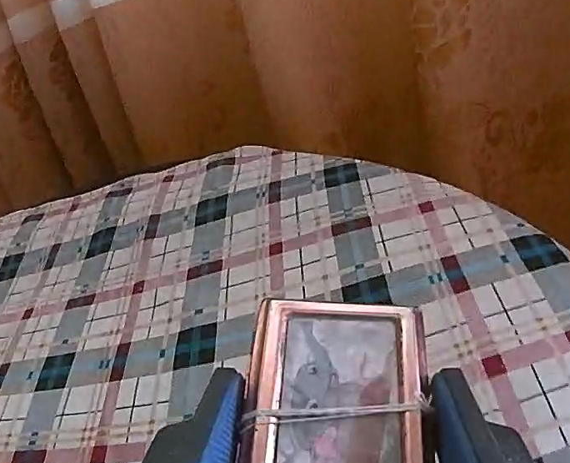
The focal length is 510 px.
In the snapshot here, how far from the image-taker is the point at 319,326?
123 mm

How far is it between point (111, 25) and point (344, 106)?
23.1 centimetres

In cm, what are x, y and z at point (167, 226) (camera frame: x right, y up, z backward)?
(-7.5, 0.3, -31.8)

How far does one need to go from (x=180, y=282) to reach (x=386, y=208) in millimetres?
118

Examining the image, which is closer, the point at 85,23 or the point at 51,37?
the point at 85,23

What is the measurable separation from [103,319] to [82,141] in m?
0.383

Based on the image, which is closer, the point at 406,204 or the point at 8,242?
the point at 406,204

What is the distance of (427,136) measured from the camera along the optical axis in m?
0.396

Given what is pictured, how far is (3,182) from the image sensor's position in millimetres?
606

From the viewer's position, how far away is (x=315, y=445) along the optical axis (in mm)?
102

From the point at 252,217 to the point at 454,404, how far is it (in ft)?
0.694

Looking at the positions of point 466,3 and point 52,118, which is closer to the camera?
point 466,3

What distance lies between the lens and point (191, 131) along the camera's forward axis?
504mm

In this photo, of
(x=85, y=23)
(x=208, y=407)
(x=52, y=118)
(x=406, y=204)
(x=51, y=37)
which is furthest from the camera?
(x=52, y=118)

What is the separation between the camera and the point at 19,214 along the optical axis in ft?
1.273

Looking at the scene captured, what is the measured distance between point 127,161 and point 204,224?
0.959 feet

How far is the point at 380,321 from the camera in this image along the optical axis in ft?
0.400

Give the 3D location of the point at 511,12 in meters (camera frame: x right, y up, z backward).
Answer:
(0.163, 0.164, -0.326)

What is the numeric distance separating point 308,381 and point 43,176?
0.587 meters

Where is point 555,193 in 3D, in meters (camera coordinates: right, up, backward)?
(0.242, 0.036, -0.414)

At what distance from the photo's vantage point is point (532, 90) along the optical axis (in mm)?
362

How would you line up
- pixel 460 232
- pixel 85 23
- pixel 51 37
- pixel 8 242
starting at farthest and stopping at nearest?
pixel 51 37
pixel 85 23
pixel 8 242
pixel 460 232

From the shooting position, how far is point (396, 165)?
1.511ft
